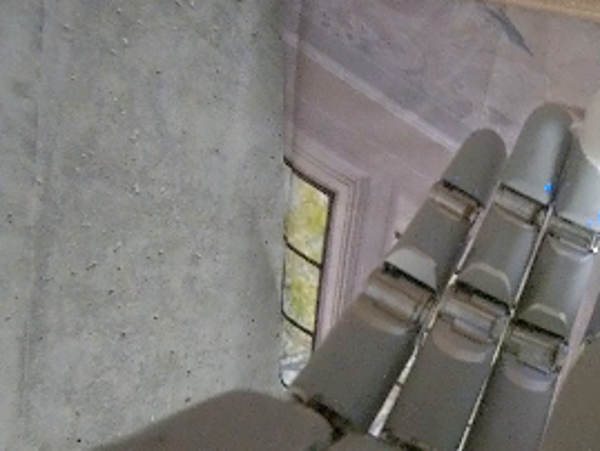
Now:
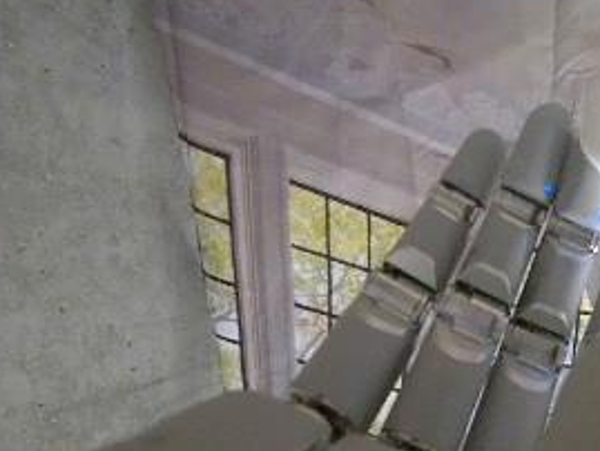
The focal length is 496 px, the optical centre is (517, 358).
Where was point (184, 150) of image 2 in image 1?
[286, 174]
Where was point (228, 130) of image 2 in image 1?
[339, 165]
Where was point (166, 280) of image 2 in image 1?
[239, 304]
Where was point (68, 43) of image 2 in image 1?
[186, 44]
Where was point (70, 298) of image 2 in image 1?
[134, 322]
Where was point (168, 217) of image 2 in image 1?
[255, 237]
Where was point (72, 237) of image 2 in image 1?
[150, 255]
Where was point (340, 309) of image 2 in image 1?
hidden
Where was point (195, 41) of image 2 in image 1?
[322, 62]
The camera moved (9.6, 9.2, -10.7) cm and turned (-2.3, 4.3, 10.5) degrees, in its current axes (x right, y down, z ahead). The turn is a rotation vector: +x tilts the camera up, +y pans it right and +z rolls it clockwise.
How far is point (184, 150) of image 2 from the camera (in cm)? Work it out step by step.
In image 1: (286, 174)
Lens distortion: small, but non-square pixels can throw off triangulation
Estimated depth ≈ 64.1 cm
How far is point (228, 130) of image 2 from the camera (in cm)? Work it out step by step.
In image 1: (339, 165)
Lens distortion: small, but non-square pixels can throw off triangulation
Estimated depth ≈ 62.8 cm
